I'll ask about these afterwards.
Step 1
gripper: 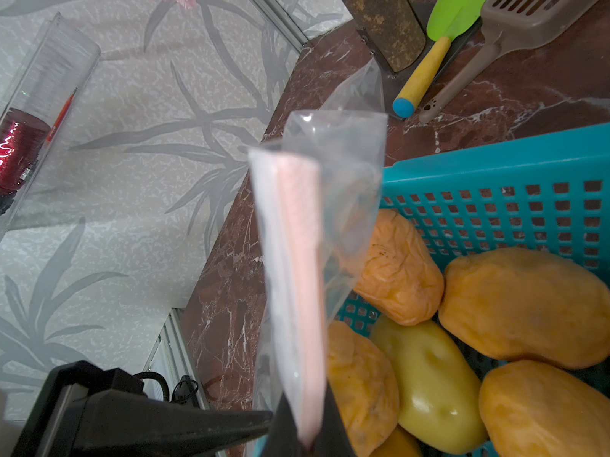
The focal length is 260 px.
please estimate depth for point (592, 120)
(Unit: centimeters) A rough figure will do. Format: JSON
{"result_cm": 20}
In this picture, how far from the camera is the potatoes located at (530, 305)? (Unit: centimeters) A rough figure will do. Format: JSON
{"result_cm": 14}
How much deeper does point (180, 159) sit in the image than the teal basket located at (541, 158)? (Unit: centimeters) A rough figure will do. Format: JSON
{"result_cm": 48}
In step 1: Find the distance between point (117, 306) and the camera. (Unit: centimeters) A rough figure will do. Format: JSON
{"result_cm": 60}
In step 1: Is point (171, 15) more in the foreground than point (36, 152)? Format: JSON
{"result": false}
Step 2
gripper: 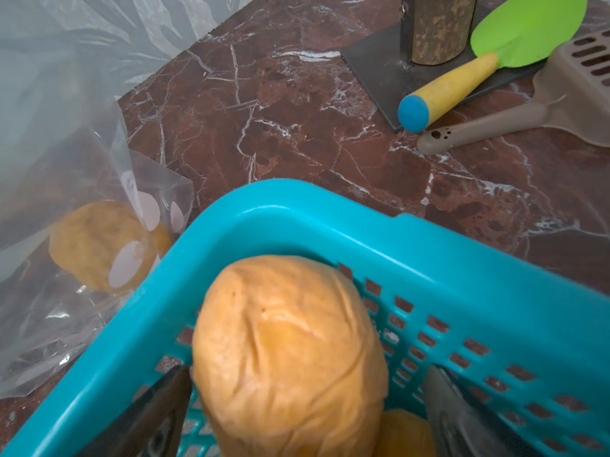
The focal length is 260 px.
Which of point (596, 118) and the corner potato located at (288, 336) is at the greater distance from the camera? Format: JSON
{"result": "point (596, 118)"}
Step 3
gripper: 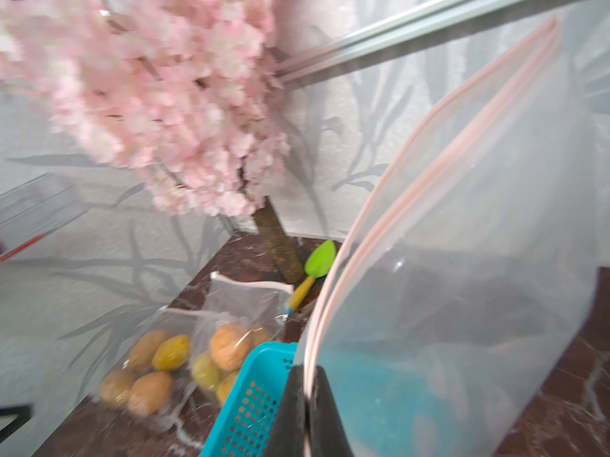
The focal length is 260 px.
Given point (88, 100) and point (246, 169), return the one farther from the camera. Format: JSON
{"result": "point (246, 169)"}
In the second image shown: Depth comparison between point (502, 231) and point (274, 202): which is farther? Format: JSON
{"result": "point (502, 231)"}
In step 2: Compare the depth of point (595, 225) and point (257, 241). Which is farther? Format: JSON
{"result": "point (595, 225)"}
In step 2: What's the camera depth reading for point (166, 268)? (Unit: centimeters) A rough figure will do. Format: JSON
{"result_cm": 9}
